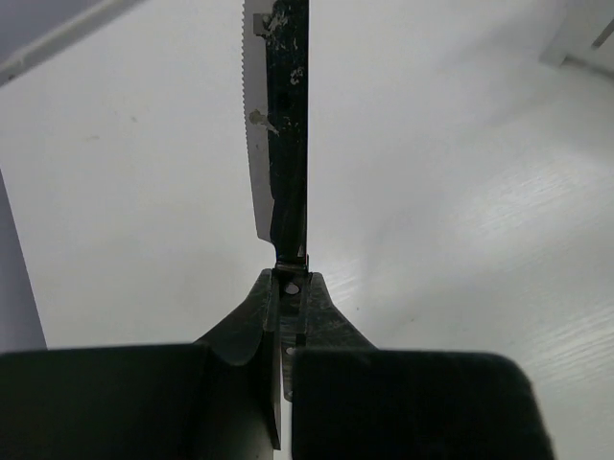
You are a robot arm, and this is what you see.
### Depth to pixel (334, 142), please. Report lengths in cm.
Pixel (334, 142) sits about 35.4 cm away.

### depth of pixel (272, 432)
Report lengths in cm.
It's roughly 7.9 cm from the lens.

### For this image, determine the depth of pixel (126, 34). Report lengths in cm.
Estimated at 41.8 cm.

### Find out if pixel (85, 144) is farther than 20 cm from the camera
Yes.

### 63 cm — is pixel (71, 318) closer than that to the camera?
Yes.

